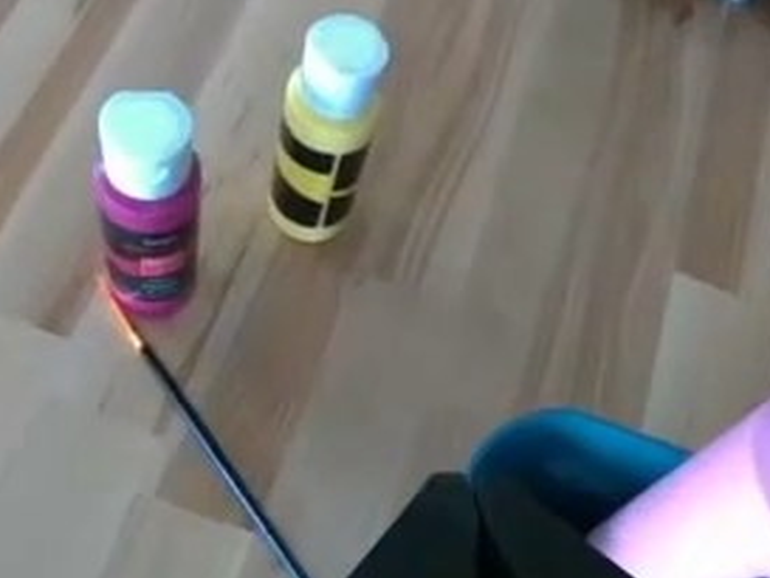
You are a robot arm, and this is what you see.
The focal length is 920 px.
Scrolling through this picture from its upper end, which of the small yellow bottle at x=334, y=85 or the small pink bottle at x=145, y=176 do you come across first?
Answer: the small yellow bottle
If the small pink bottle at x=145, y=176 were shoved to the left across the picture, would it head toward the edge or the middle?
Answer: the edge
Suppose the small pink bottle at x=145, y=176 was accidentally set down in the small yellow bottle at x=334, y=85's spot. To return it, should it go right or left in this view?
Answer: left
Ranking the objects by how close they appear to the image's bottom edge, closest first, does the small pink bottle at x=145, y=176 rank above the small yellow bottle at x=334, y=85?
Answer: yes
